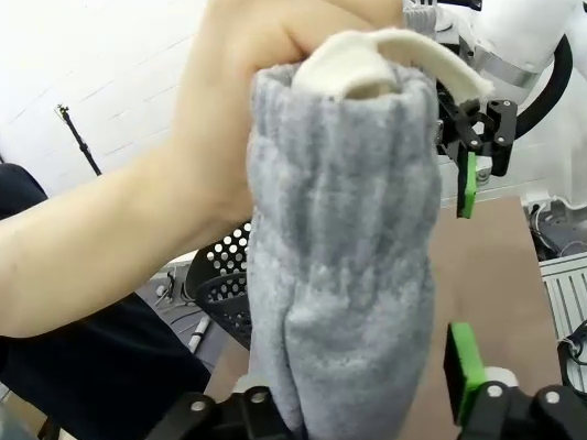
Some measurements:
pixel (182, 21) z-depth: 1613mm
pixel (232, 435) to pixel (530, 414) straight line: 79mm
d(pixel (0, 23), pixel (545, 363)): 2978mm
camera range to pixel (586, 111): 1369mm
